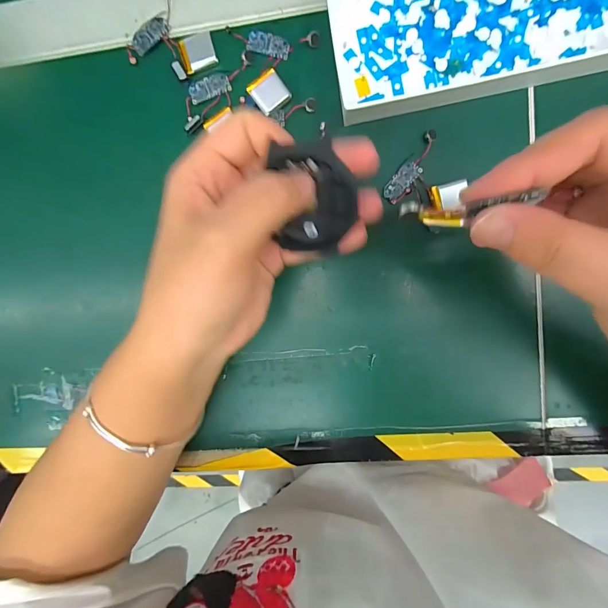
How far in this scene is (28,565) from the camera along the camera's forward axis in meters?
0.182

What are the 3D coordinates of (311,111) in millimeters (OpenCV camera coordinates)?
(5, -125, 222)

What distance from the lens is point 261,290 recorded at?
0.185 meters

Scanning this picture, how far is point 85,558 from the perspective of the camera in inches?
7.69

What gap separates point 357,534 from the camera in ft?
0.737

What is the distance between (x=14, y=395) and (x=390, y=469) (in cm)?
29.4

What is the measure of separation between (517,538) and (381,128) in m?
0.254

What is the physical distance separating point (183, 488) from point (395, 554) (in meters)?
1.019

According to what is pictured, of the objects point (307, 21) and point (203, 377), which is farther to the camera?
point (307, 21)

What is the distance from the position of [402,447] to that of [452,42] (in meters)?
0.261

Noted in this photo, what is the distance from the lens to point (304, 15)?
8.54 inches

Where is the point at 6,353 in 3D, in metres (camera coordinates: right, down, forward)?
(-0.230, 0.038, 0.264)

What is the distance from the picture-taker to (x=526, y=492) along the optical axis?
33.0cm

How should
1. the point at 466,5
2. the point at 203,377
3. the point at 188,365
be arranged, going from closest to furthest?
the point at 188,365
the point at 203,377
the point at 466,5

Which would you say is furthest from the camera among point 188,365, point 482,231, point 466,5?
point 466,5

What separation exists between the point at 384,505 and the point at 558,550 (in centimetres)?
9.6

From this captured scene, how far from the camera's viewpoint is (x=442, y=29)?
20.6cm

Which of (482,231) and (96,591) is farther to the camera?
(96,591)

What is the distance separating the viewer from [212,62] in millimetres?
227

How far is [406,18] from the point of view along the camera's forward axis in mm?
210

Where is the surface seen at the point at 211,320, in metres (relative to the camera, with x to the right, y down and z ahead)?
(-0.039, 0.007, 0.145)

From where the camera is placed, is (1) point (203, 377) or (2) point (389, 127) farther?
(2) point (389, 127)
